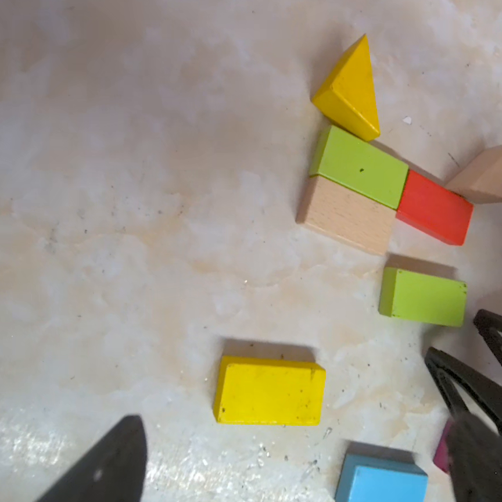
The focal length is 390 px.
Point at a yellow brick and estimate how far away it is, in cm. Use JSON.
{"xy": [270, 390], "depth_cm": 21.7}
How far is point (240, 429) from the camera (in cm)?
22.6
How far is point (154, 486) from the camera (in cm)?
20.8
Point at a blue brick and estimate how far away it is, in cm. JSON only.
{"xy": [383, 483], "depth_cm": 24.4}
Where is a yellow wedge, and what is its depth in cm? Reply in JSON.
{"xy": [348, 92], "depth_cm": 22.5}
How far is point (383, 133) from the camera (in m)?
0.268
